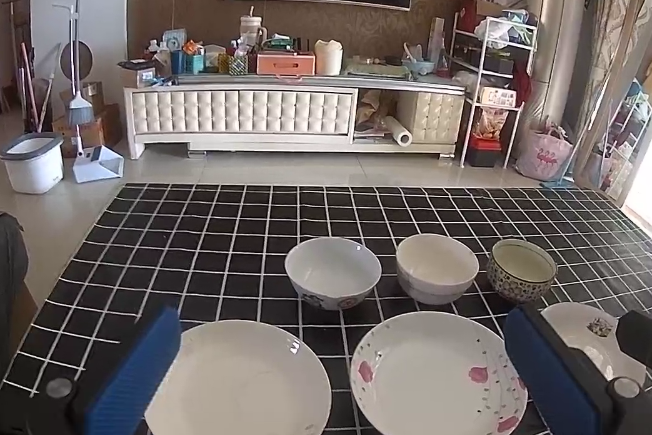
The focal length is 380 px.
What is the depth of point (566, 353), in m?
0.08
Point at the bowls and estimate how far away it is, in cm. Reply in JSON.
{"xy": [332, 271], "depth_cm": 49.9}
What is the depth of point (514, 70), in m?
1.84
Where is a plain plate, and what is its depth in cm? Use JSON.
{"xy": [240, 392], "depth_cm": 33.6}
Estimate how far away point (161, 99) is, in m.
1.66
